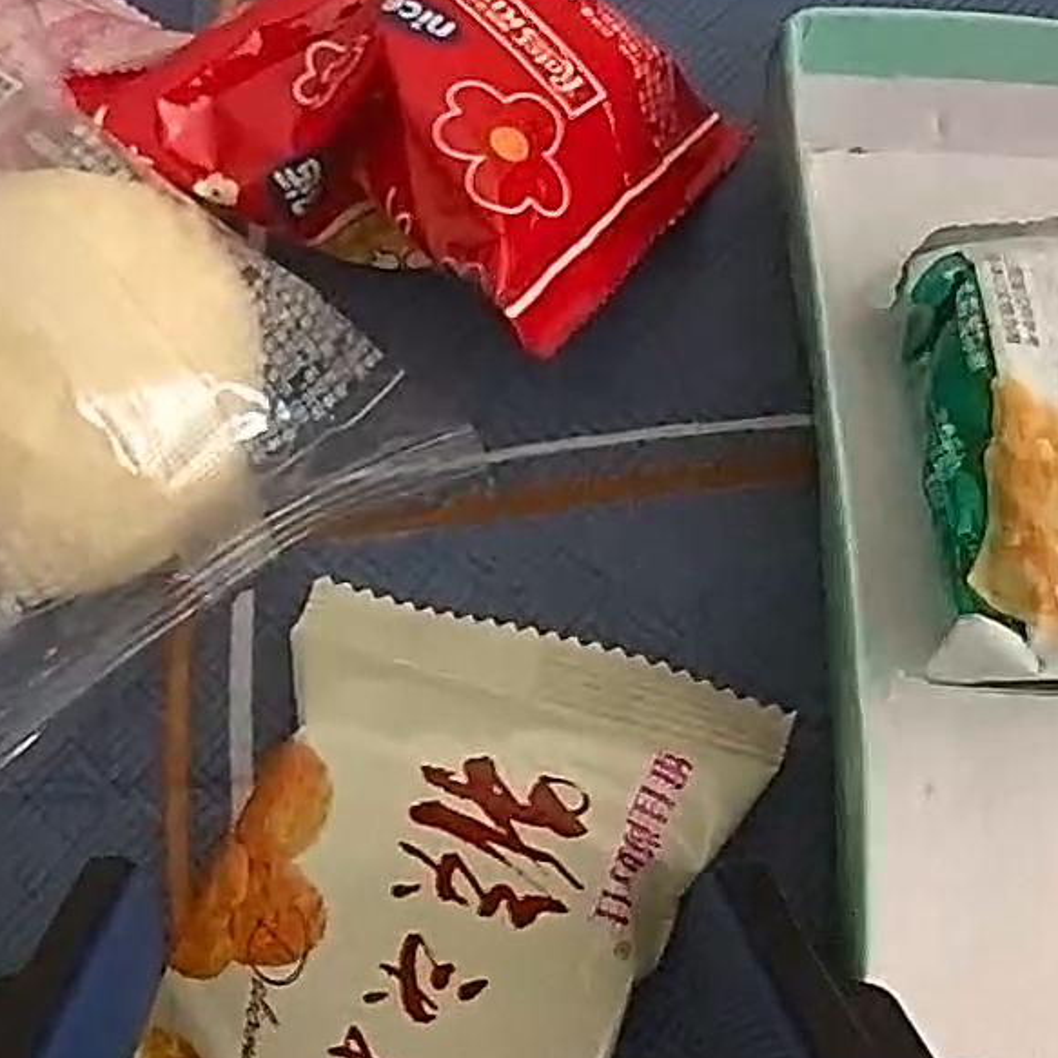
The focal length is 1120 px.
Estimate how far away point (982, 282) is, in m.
0.12
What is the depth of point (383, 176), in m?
0.14
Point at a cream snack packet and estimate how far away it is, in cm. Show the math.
Pixel: (429, 913)
Edge pixels: (217, 852), (616, 1034)
Size in the image = sqrt((616 - 217)^2 + (1034 - 852)^2) = 439 px
Real size: about 5.2 cm
Distance from the camera = focal length * real size / size in the image = 1120 * 5.2 / 439 = 13.3 cm
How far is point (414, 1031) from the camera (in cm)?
12.1
